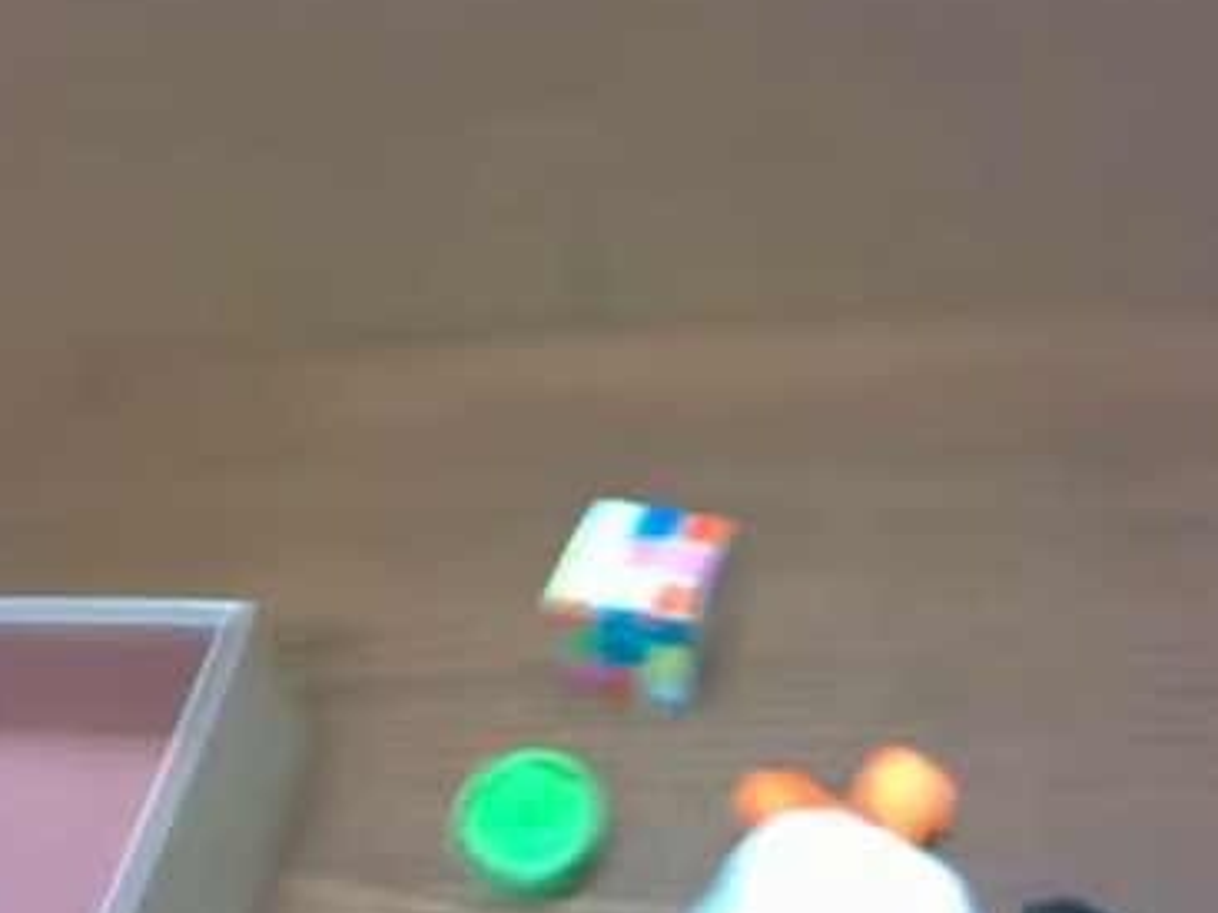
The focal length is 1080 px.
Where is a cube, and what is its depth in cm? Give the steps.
Pixel: (628, 595)
Opposite edges: (610, 691), (652, 506)
Size in the image = sqrt((652 - 610)**2 + (691 - 506)**2) = 190 px
Physical size ~ 7.9 cm
Distance from the camera = focal length * physical size / size in the image = 1080 * 7.9 / 190 = 44.9 cm
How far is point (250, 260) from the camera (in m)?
0.663
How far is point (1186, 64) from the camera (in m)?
0.492
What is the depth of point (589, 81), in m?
0.548
